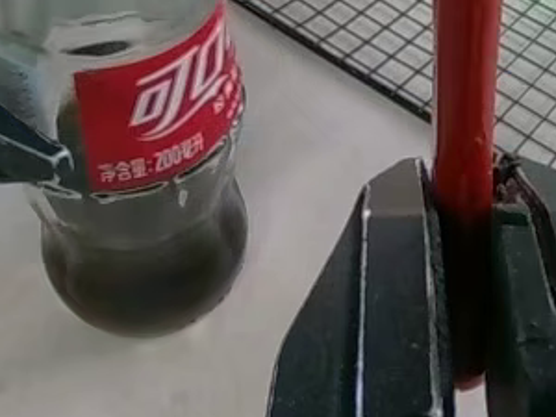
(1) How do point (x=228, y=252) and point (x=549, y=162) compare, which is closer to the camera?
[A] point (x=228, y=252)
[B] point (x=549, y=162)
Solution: [A]
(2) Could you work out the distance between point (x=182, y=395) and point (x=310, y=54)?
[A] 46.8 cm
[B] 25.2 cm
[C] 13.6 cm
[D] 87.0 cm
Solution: [C]
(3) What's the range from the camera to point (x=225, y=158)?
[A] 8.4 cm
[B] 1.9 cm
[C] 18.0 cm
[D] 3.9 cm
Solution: [C]
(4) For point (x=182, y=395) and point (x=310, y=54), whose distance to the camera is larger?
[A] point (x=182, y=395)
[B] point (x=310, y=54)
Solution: [B]
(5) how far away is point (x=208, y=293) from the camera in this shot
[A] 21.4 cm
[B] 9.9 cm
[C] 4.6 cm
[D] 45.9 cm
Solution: [A]
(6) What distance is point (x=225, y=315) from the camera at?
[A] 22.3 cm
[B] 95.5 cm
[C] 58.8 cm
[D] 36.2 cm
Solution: [A]
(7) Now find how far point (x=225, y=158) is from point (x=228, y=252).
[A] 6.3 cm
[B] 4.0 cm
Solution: [B]
